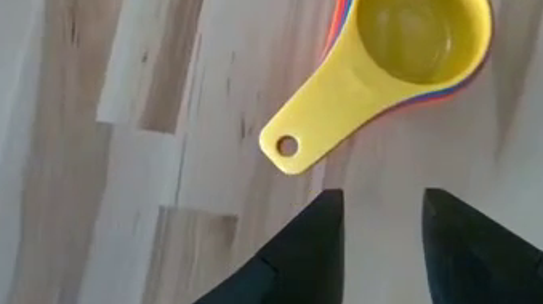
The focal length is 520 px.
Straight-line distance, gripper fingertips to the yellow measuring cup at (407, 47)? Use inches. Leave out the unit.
7.6
